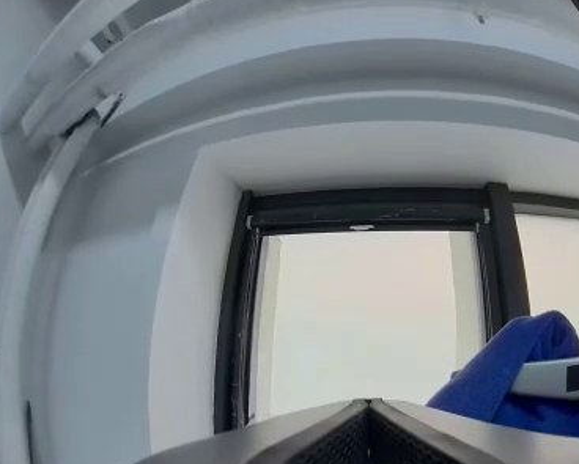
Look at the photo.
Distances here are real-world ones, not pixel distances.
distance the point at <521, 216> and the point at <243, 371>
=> They're about 114.4 cm apart.
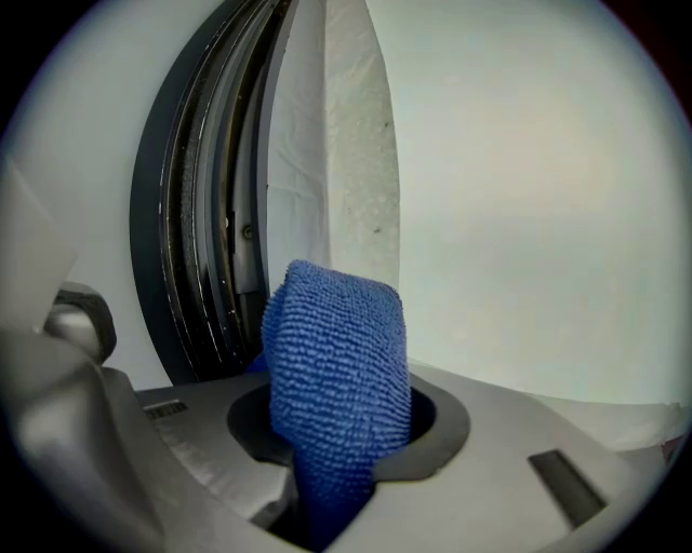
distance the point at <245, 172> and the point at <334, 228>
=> They're about 6.6 cm apart.
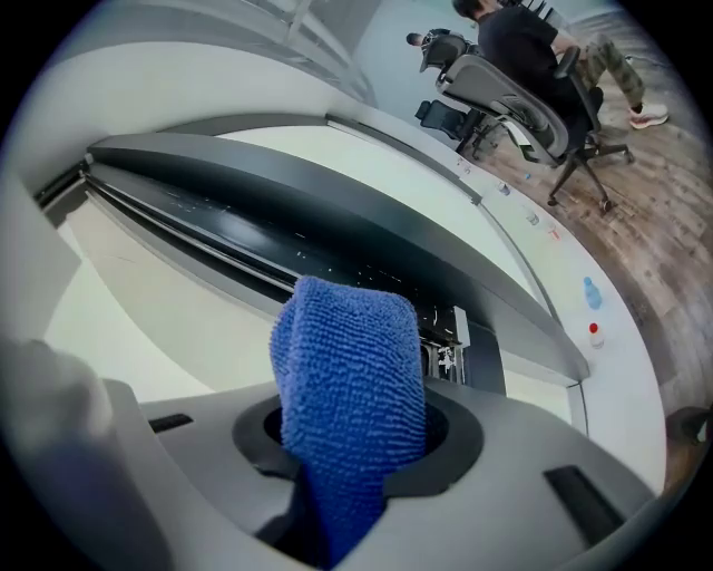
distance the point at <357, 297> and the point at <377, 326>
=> They're about 1.4 cm apart.
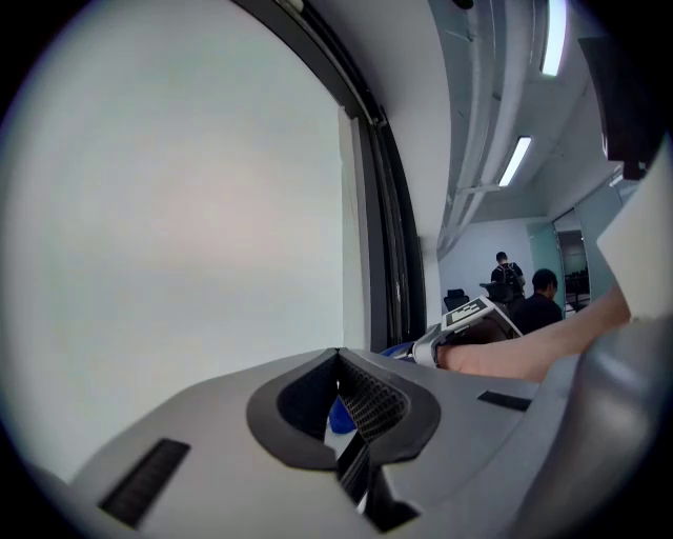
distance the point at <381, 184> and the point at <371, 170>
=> They're about 5.3 cm apart.
